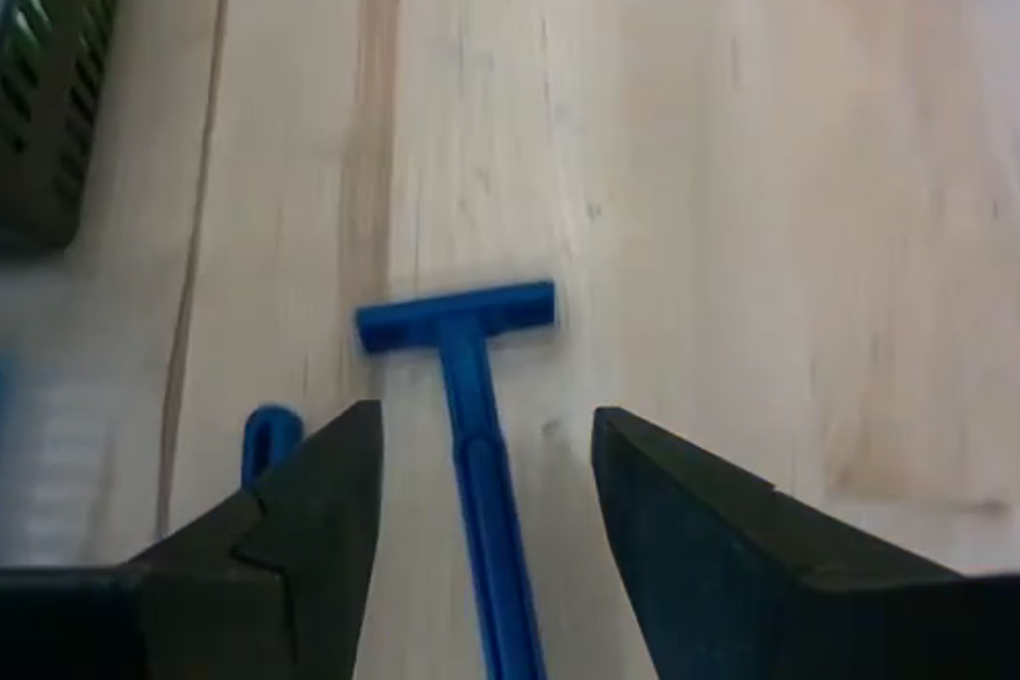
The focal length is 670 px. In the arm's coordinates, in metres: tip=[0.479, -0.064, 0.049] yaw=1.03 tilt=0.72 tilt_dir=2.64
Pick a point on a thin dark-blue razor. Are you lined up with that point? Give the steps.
Thin dark-blue razor: at (474, 456)
Where the gripper would land, going straight down: (485, 452)
Gap right in the image ~ -0.002 m
Gap up in the image ~ -0.001 m
Image right, in the arm's axes = (cos(yaw), sin(yaw)) = (cos(1.03), sin(1.03)) = (0.515, 0.857)
Image up, in the arm's axes = (-sin(yaw), cos(yaw)) = (-0.857, 0.515)
Move = gap right * image right + gap up * image up = -0.002 * (0.515, 0.857) + (-0.001) * (-0.857, 0.515) = (0.000, -0.002) m
New position = tip + move = (0.479, -0.064) + (0.000, -0.002) = (0.479, -0.066) m
Length of the move = sqrt(0.000**2 + (-0.002)**2) = 0.002 m
Lined up (within 0.02 m)? 0.002 < 0.02, so yes
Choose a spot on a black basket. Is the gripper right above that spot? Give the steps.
Black basket: at (54, 83)
Where the gripper would land, going straight down: (485, 452)
Gap right in the image ~ -0.086 m
Gap up in the image ~ 0.072 m
Image right, in the arm's axes = (cos(yaw), sin(yaw)) = (cos(1.03), sin(1.03)) = (0.515, 0.857)
Image up, in the arm's axes = (-sin(yaw), cos(yaw)) = (-0.857, 0.515)
Move = gap right * image right + gap up * image up = -0.086 * (0.515, 0.857) + 0.072 * (-0.857, 0.515) = (-0.106, -0.037) m
New position = tip + move = (0.479, -0.064) + (-0.106, -0.037) = (0.373, -0.101) m
Length of the move = sqrt((-0.106)**2 + (-0.037)**2) = 0.112 m
Lined up (within 0.02 m)? 0.112 >= 0.02, so no
